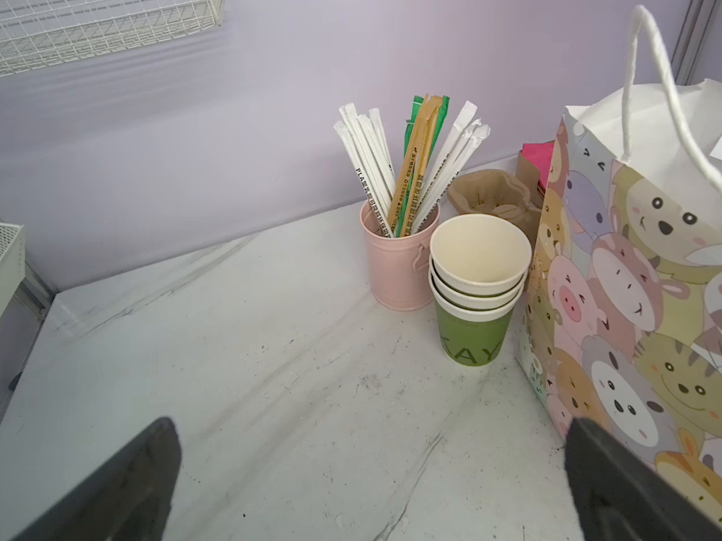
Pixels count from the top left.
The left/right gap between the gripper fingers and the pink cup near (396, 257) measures 3 centimeters right.
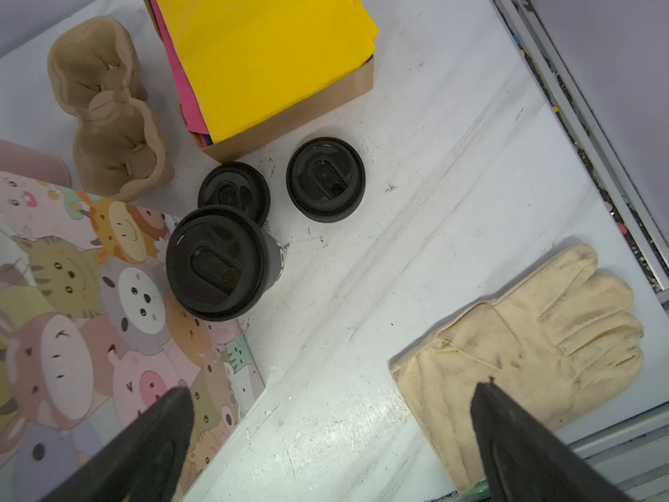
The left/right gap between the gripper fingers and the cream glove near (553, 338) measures 23 centimeters right.
